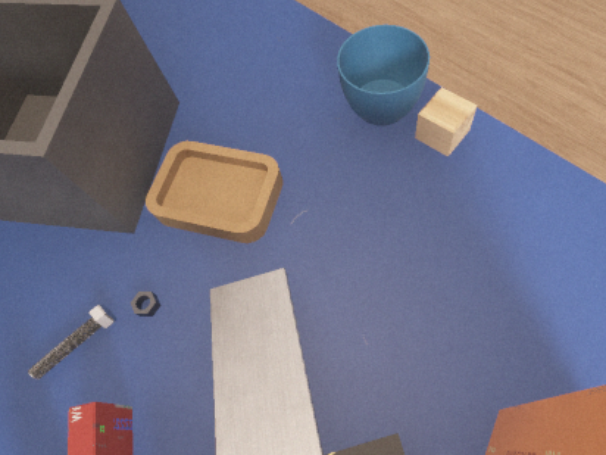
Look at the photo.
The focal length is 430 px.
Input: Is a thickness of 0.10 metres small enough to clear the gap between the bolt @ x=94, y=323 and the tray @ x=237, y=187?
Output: No
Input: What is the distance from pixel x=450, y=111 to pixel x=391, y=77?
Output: 0.06 metres
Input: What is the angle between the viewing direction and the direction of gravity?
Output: 28 deg
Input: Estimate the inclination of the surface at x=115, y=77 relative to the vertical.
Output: 0 deg
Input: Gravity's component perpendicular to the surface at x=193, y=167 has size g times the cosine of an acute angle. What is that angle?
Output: 0 deg
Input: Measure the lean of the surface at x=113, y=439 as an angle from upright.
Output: 0 deg
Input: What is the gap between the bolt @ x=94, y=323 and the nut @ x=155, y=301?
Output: 0.01 metres
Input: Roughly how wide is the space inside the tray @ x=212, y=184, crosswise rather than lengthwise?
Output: 0.04 metres
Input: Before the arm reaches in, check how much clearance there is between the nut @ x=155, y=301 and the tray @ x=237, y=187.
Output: 0.04 metres
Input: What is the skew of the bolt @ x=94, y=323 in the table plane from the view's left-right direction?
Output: 42 deg
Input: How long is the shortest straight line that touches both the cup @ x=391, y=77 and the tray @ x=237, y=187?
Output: 0.06 metres
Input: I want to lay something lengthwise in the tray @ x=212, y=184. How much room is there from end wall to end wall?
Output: 0.06 metres
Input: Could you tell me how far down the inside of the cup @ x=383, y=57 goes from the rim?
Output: 0.03 metres
